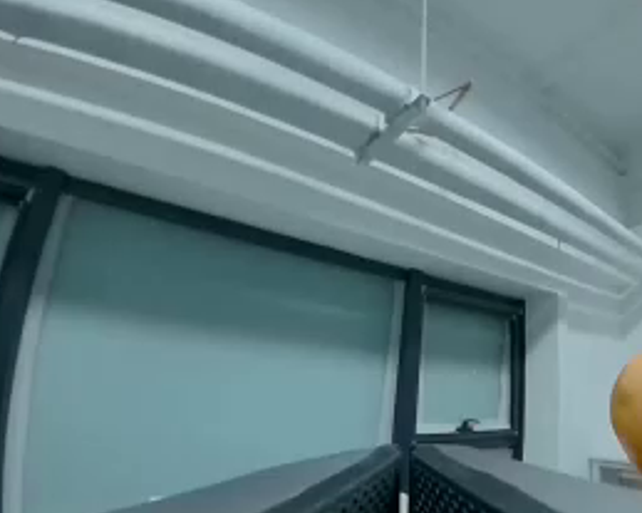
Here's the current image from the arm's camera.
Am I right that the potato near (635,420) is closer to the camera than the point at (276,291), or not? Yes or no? Yes
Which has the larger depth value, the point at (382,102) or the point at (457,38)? The point at (457,38)
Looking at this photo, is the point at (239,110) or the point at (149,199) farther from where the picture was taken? The point at (149,199)
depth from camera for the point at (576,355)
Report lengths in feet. Approximately 6.5ft
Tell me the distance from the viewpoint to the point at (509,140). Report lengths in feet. Approximately 6.6ft
